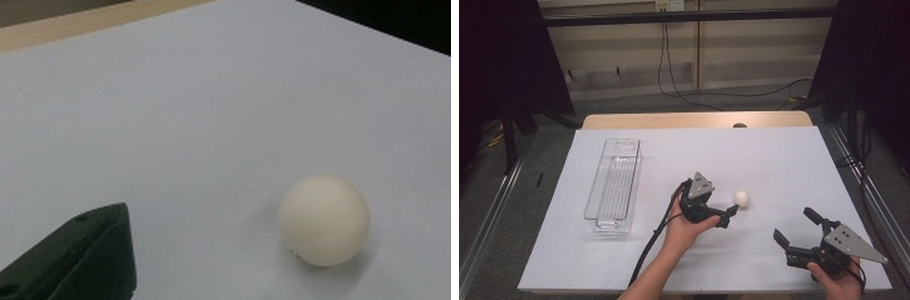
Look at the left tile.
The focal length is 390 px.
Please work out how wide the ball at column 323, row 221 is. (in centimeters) 3.9 cm, roughly.
